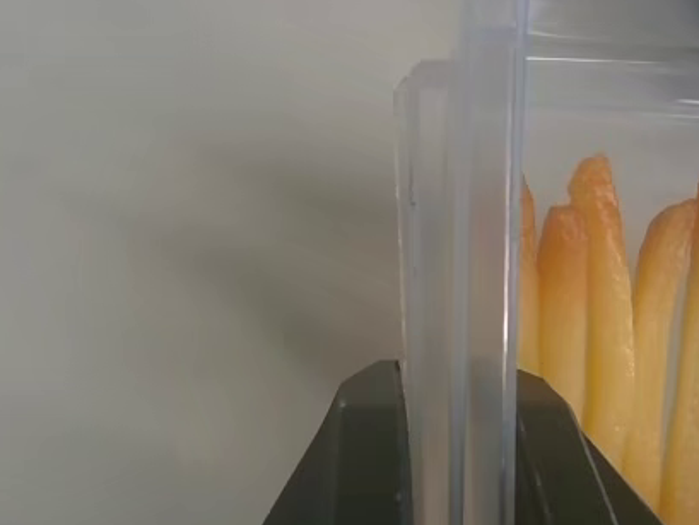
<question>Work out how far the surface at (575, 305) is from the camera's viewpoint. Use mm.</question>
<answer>110 millimeters</answer>
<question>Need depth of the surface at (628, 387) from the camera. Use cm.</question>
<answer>10.6 centimeters</answer>
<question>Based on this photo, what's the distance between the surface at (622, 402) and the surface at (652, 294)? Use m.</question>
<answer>0.020 meters</answer>
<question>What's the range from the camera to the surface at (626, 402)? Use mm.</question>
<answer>106 millimeters</answer>
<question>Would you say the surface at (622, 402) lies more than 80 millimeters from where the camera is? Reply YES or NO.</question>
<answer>YES</answer>
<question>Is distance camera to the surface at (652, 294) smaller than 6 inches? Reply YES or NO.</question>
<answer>YES</answer>
